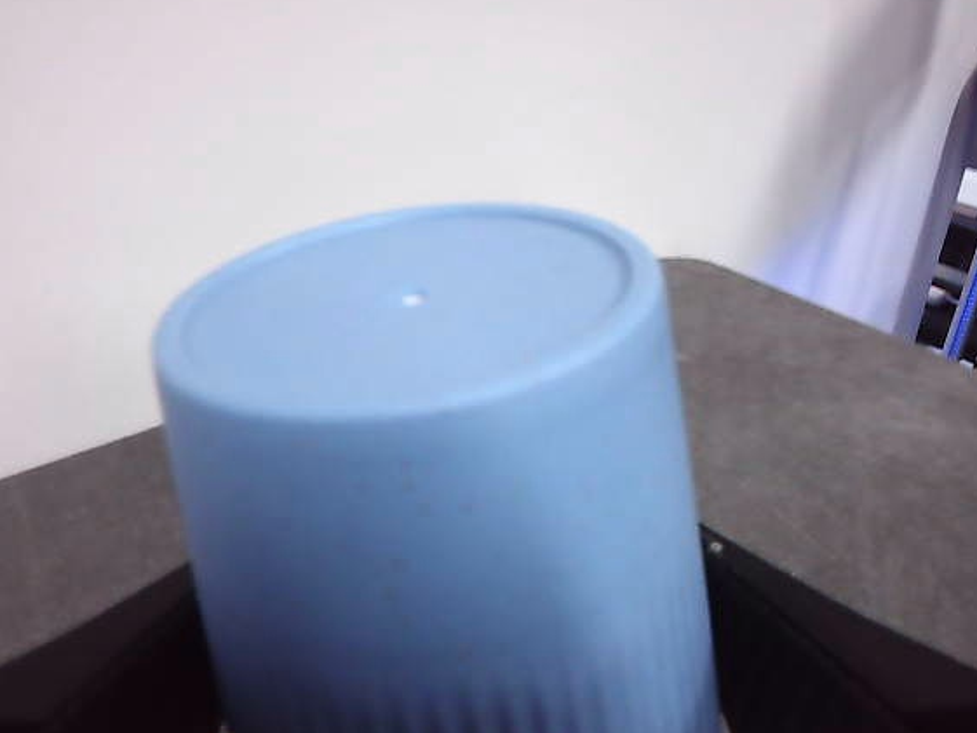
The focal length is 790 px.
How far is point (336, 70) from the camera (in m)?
0.591
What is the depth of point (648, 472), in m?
0.084
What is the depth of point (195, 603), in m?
0.104
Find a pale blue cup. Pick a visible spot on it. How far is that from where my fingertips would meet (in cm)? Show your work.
Where the fingertips would meet: pixel (470, 552), depth ≈ 13.3 cm
Pale blue cup: pixel (425, 413), depth ≈ 7.1 cm
Ahead = object depth − fingertip depth = 7.1 − 13.3 = -6.2 cm
Right of the fingertips ≈ -0.4 cm
Down from the fingertips ≈ -2.5 cm
Total distance = √(ahead² + right² + down²) = √((-6.2)² + (-0.4)² + (-2.5)²) = 6.7 cm
